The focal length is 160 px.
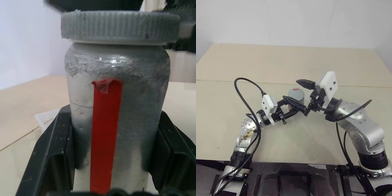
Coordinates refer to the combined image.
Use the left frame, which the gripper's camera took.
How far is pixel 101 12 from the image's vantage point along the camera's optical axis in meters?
0.052

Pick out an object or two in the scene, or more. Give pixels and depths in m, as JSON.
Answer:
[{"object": "silver-grey jar", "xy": [125, 122], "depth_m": 0.059}]

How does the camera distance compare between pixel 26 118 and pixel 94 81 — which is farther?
pixel 26 118

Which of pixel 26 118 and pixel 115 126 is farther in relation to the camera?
pixel 26 118

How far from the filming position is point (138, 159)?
0.069 meters

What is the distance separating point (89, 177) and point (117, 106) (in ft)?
0.131

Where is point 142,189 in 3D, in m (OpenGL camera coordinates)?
(0.023, -0.046, -0.082)

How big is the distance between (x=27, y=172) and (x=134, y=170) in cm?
4.4

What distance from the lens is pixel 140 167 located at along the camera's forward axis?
7.2 cm

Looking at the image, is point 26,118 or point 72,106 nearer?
point 72,106

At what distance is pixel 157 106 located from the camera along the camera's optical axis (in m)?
0.063

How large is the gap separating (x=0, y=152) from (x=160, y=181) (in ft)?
0.882

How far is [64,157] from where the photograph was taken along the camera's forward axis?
0.058 meters

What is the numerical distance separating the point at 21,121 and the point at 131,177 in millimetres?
332

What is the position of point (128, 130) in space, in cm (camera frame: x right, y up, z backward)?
(1.2, -1.2, -6.1)

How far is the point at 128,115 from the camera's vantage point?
0.059 metres

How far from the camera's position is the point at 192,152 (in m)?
0.061

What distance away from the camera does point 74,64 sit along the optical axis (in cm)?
6.0
